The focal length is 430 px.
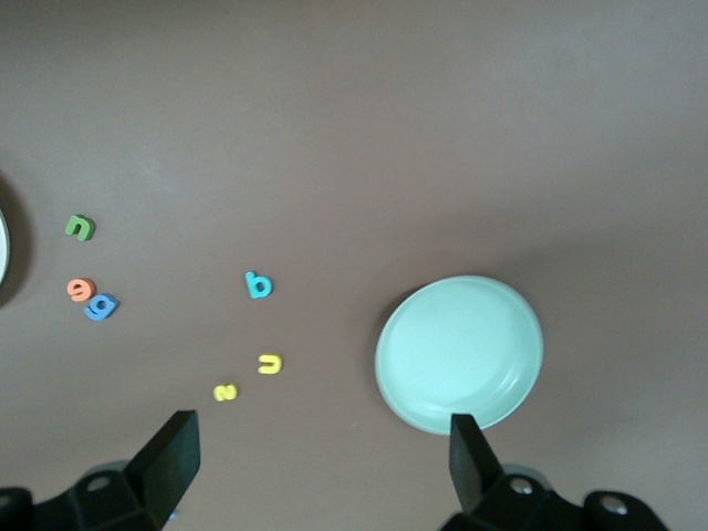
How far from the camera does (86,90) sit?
0.446m

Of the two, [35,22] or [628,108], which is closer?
[35,22]

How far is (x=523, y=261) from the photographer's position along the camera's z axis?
0.512 metres

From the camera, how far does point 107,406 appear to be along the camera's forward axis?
517 millimetres

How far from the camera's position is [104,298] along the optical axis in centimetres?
48.5

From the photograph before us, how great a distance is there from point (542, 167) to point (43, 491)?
0.727 m

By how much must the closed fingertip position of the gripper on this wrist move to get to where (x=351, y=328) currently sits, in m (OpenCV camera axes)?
(0.004, 0.013, 0.352)

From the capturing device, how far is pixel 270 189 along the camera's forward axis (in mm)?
478

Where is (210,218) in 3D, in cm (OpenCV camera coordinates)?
(-16.4, -5.5, 48.0)

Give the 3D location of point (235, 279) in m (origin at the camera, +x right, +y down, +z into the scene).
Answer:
(-0.141, 0.014, 0.496)

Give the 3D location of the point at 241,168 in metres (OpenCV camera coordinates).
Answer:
(-0.127, -0.109, 0.472)

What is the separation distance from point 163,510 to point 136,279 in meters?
0.418

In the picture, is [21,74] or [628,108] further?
[628,108]

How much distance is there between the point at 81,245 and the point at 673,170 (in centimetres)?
69.0

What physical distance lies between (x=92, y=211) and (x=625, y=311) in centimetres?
64.4

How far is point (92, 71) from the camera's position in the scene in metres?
0.443

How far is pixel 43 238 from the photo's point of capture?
0.473 meters

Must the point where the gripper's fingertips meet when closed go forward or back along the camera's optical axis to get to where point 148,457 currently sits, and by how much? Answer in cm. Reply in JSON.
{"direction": "back", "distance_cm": 4.6}

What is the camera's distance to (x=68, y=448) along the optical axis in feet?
1.720

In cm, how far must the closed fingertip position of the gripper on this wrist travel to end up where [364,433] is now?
41.1

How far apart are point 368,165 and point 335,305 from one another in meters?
0.167

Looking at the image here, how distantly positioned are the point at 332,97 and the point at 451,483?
1.667ft

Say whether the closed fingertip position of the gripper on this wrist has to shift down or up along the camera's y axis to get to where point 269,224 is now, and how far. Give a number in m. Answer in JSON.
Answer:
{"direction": "up", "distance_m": 0.109}

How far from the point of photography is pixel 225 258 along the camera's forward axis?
49.0cm
